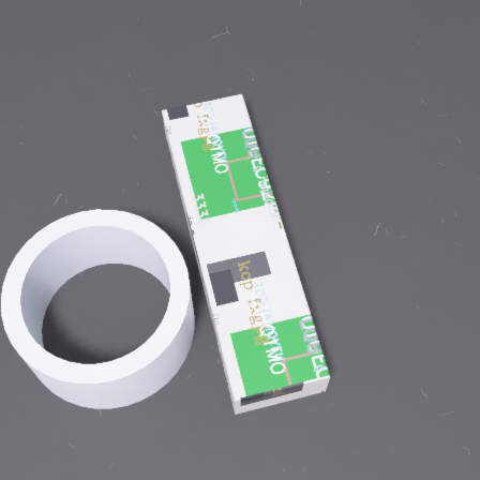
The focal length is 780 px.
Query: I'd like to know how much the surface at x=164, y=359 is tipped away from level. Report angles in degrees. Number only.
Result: 90
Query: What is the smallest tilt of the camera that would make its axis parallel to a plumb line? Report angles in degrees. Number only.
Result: 26
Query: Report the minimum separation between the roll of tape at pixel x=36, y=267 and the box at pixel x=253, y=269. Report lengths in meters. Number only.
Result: 0.008
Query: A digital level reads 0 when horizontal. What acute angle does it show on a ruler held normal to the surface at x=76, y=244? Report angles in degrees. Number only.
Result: 0
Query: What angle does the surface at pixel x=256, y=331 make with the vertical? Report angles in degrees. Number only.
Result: 90
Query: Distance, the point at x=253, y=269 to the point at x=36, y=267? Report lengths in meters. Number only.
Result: 0.115
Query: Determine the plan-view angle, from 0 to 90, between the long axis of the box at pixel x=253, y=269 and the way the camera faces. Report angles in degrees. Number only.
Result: 14
